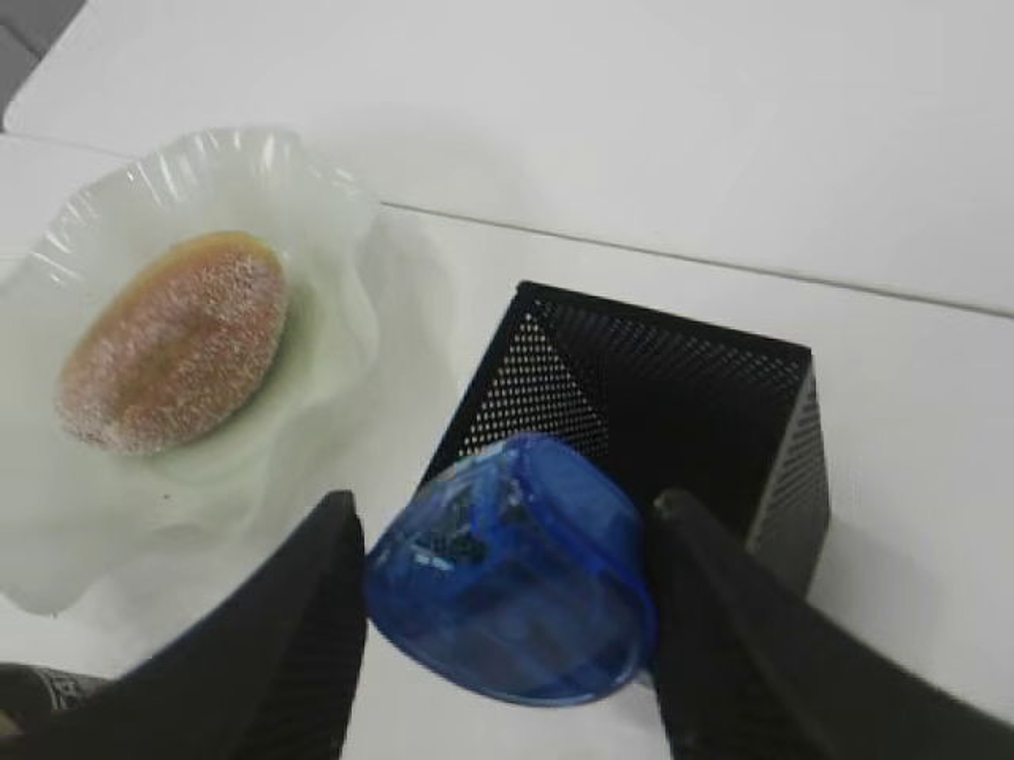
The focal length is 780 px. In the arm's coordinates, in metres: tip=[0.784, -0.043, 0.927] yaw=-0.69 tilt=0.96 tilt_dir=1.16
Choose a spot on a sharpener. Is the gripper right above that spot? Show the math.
Sharpener: pixel (515, 572)
Where the gripper would land: (502, 512)
Offset right in the picture ≈ 0.006 m
Offset up in the picture ≈ -0.012 m
Picture right, in the arm's axes = (cos(yaw), sin(yaw)) = (cos(-0.69), sin(-0.69)) = (0.771, -0.637)
Picture up, in the arm's axes = (-sin(yaw), cos(yaw)) = (0.637, 0.771)
Move = offset right * picture right + offset up * picture up = 0.006 * (0.771, -0.637) + (-0.012) * (0.637, 0.771) = (-0.003, -0.013) m
Goal = tip + move = (0.784, -0.043) + (-0.003, -0.013) = (0.781, -0.056) m
Distance to move = sqrt((-0.003)^2 + (-0.013)^2) = 0.013 m
Lined up (within 0.02 m)? 0.013 < 0.02, so yes
